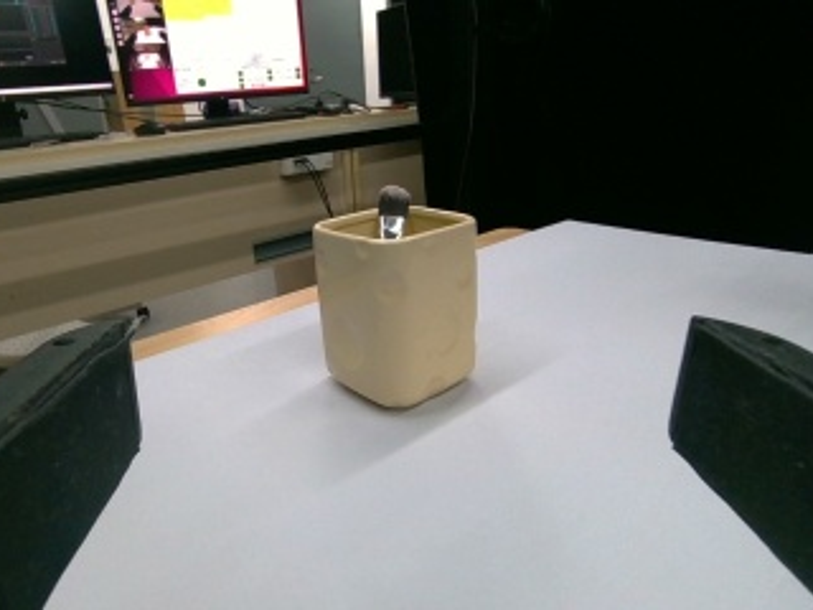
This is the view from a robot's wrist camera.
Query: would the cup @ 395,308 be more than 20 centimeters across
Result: No.
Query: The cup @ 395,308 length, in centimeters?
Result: 14.7 centimeters.
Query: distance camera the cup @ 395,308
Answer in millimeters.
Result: 309 millimeters.
